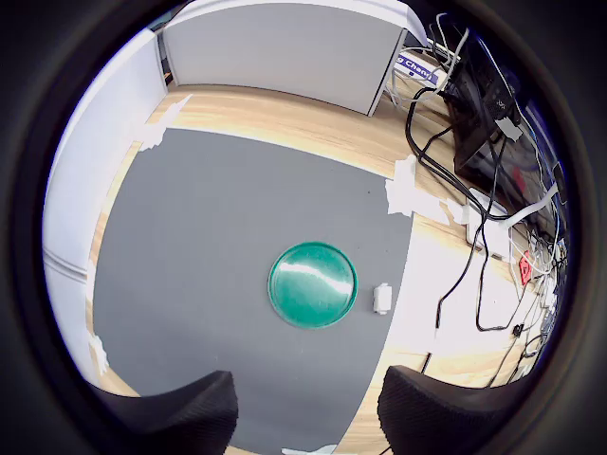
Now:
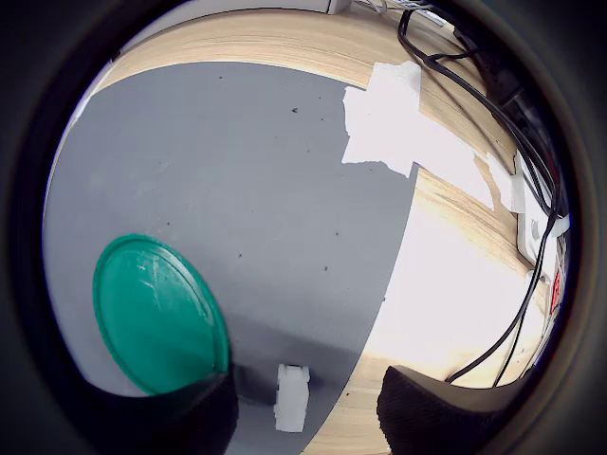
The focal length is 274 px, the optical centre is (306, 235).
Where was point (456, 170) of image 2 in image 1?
[430, 211]
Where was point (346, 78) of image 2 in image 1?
[385, 173]
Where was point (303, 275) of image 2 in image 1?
[379, 253]
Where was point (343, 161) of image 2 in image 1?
[388, 213]
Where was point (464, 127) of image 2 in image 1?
[435, 188]
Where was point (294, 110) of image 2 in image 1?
[368, 192]
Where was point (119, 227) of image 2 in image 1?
[292, 240]
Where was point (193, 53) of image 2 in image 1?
[301, 142]
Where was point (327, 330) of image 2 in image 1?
[389, 273]
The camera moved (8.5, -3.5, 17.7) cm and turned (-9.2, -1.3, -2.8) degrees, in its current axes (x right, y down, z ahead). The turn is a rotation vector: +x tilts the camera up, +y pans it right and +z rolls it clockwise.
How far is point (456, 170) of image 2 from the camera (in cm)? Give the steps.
Same point in image 1: (430, 211)
Lens distortion: too large to triangulate
Depth ~ 11.0 cm
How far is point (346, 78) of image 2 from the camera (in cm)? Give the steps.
Same point in image 1: (385, 173)
Lens distortion: too large to triangulate
Depth ~ 11.2 cm
